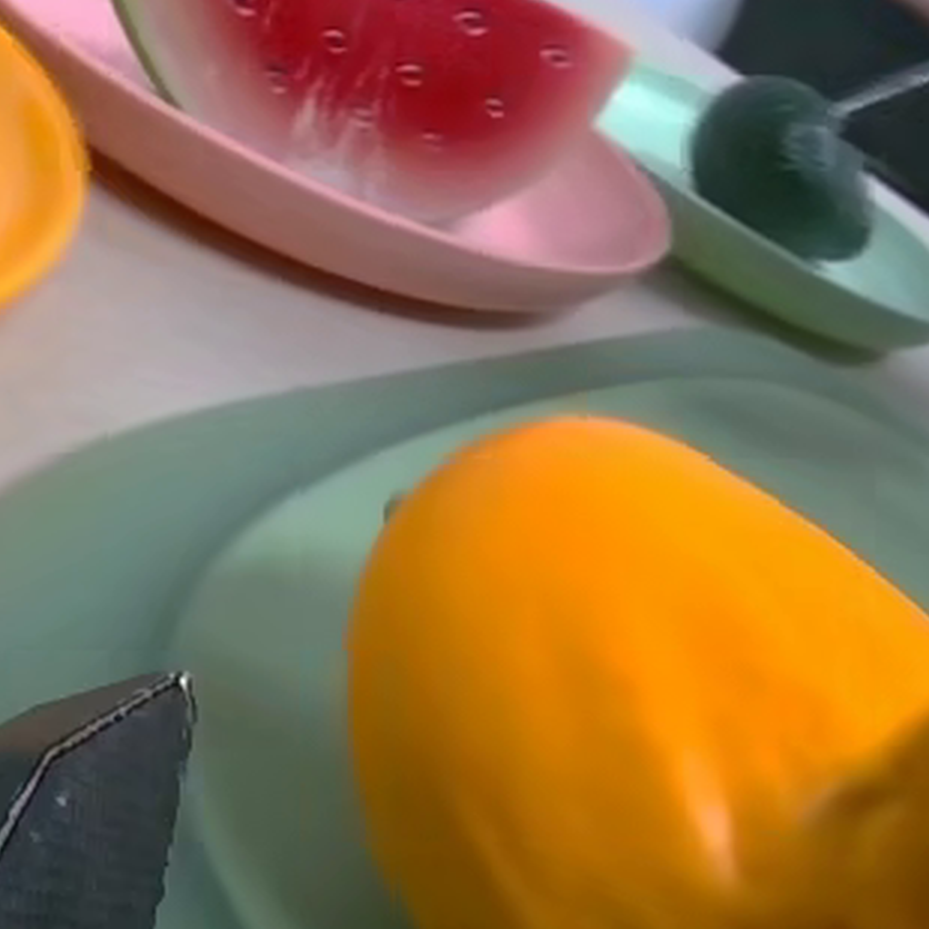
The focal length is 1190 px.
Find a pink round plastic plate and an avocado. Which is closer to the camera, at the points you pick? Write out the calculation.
Pink round plastic plate: at (588, 226), depth ≈ 32.0 cm
Avocado: at (774, 166), depth ≈ 39.0 cm
Compare the depths: 32.0 < 39.0
Closer: pink round plastic plate
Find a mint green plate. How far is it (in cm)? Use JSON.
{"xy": [822, 295], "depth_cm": 36.0}
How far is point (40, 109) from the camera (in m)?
0.20
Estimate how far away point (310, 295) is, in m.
0.24
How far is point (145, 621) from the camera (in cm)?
14.8
